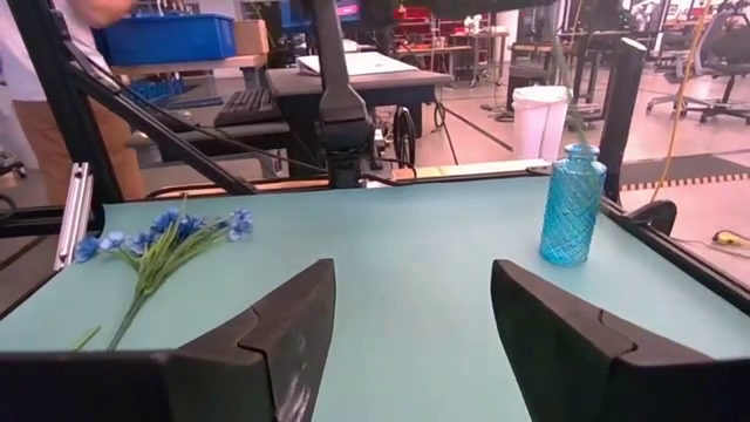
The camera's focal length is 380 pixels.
Q1. How long do you think the vase located at (x=579, y=171) is?
A) 3in
B) 5in
A1. B

Q2. What depth does the camera see the green stem located at (x=138, y=300) at?
A) 31in
B) 16in
A2. B

Q3. Can you tell how far the vase located at (x=579, y=171) is from the camera?
A) 16in
B) 25in
A3. A

Q4. Report the point-to-point distance between the vase located at (x=579, y=171) and the green stem located at (x=138, y=300).
A) 33in
B) 19in
A4. B

